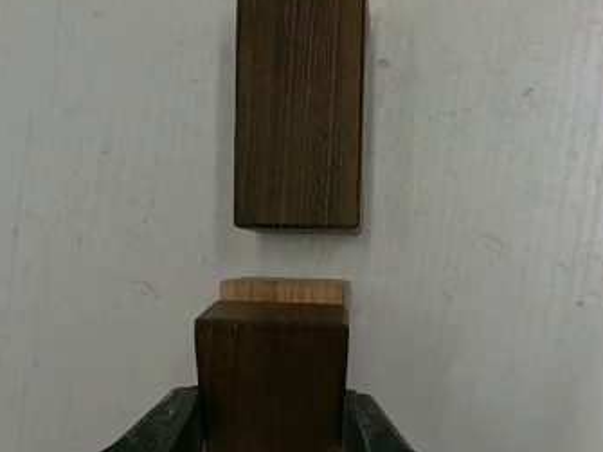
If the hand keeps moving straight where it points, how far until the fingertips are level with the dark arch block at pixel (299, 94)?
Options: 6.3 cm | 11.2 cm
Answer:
6.3 cm
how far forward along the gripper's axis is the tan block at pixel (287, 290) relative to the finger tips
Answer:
2.8 cm
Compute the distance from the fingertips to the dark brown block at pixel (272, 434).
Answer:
0.5 cm
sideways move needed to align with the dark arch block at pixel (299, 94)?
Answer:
0.5 cm right
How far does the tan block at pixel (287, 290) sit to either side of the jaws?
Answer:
0.2 cm right
